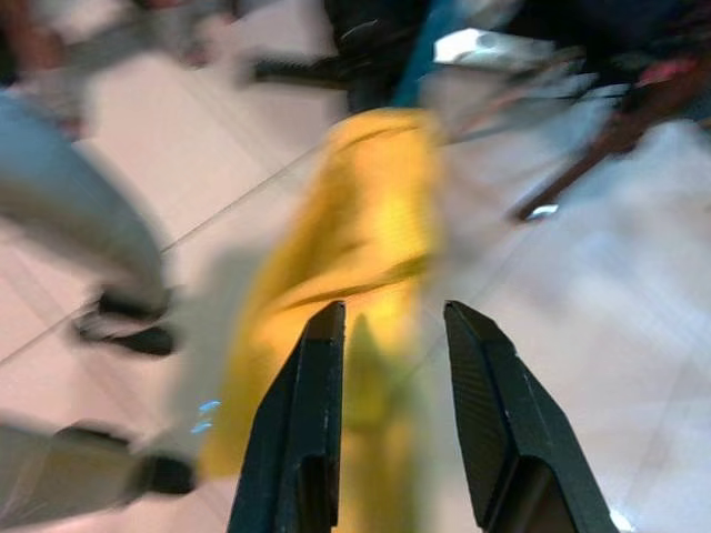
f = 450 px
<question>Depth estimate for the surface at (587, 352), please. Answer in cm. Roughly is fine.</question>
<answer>~104 centimeters</answer>
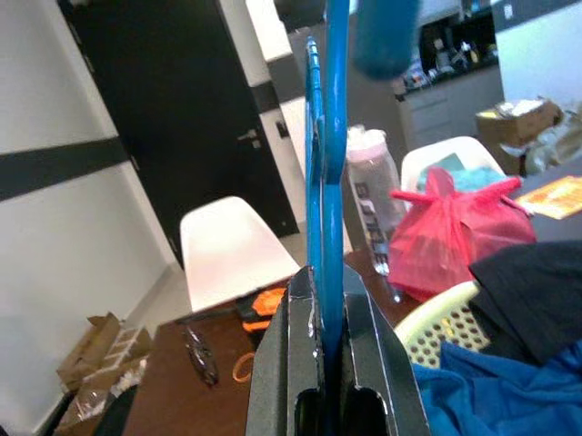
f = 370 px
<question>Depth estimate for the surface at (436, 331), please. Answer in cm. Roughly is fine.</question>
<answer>~31 centimeters</answer>
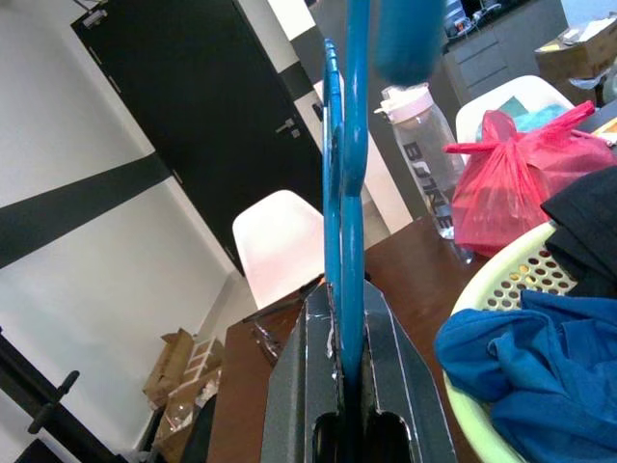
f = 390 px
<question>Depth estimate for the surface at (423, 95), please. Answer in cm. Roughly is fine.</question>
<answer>~52 centimeters</answer>
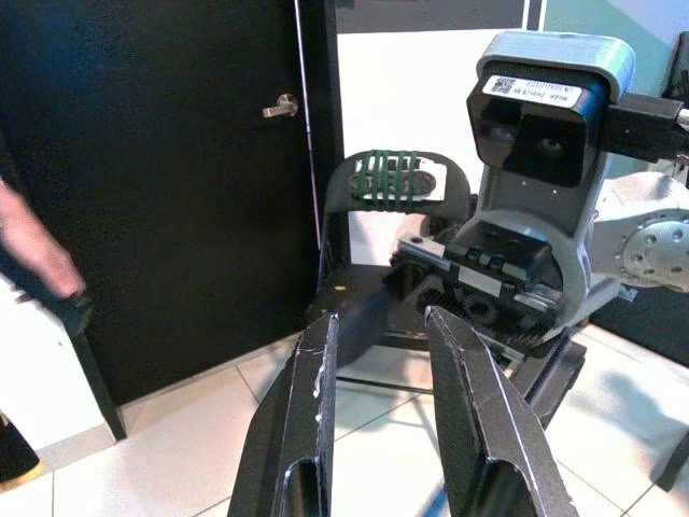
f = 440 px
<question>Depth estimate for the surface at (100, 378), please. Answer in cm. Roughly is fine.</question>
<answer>~100 centimeters</answer>
